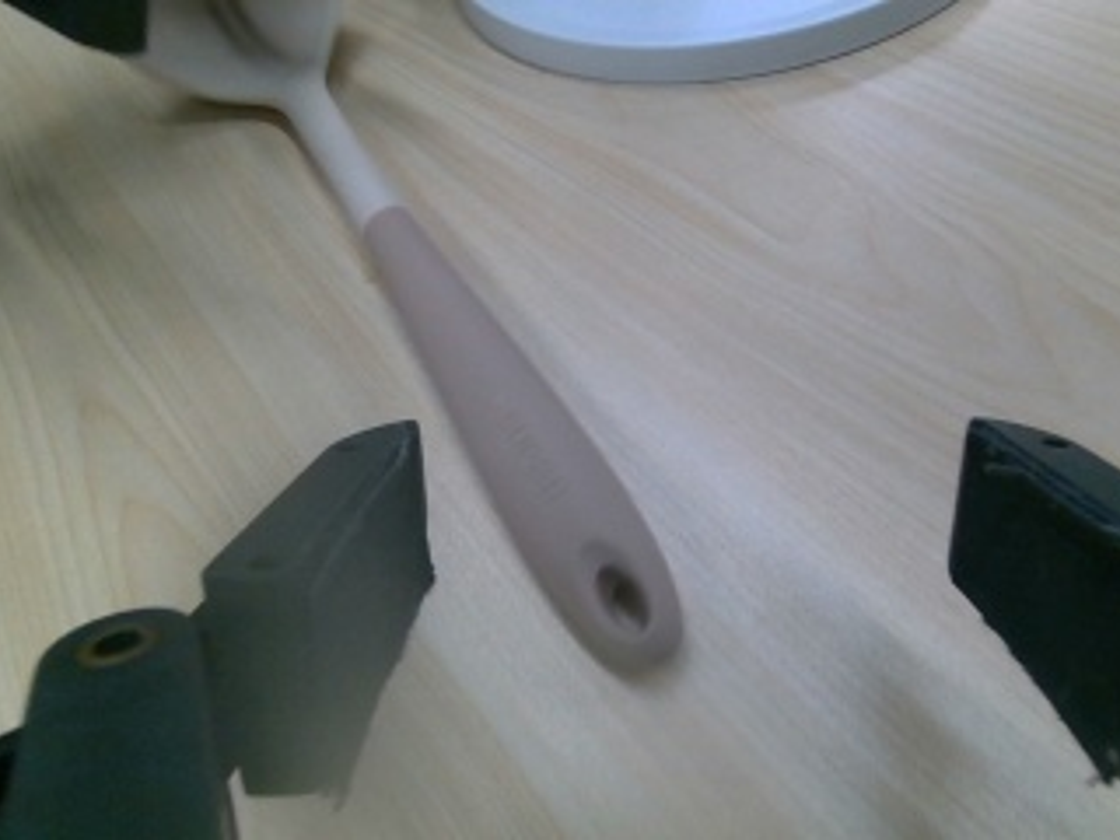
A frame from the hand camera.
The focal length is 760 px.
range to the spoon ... 252mm
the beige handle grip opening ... 23mm
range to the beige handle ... 149mm
